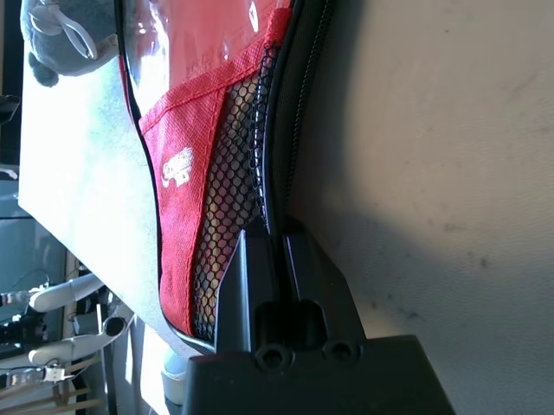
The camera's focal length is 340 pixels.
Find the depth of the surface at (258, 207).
Approximately 13.2 centimetres.

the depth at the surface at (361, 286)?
Approximately 13.9 centimetres.

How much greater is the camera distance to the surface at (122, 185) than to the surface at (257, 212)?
Approximately 18.6 centimetres.

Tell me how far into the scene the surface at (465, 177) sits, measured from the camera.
Approximately 11.0 centimetres.

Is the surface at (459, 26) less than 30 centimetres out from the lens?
Yes.

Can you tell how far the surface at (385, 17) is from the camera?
Approximately 12.4 centimetres.

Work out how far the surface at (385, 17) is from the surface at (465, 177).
Approximately 6.5 centimetres.

